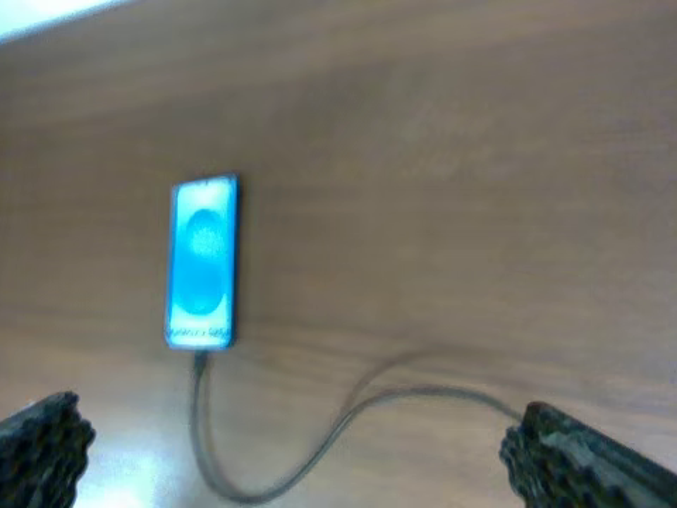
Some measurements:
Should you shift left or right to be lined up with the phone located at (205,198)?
It's left for the phone located at (205,198).
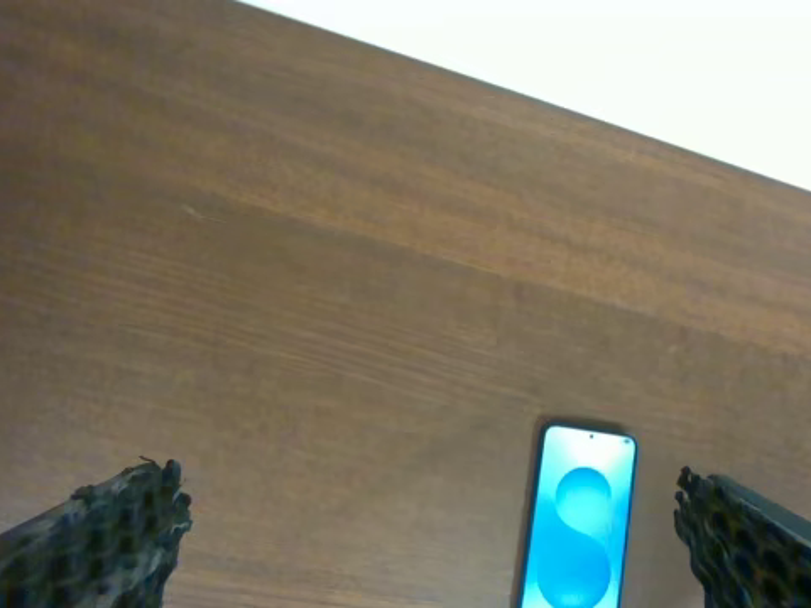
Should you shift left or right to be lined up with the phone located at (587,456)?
It's right for the phone located at (587,456).
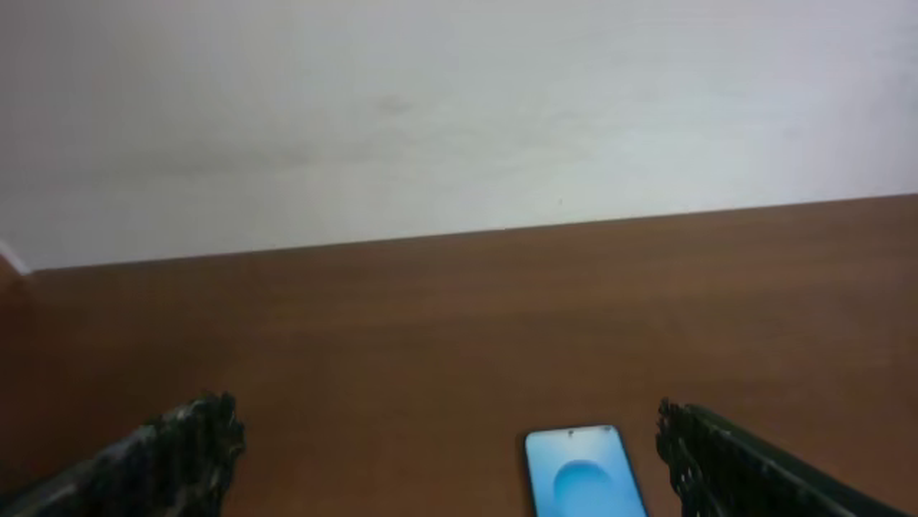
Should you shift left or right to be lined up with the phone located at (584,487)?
It's right for the phone located at (584,487).
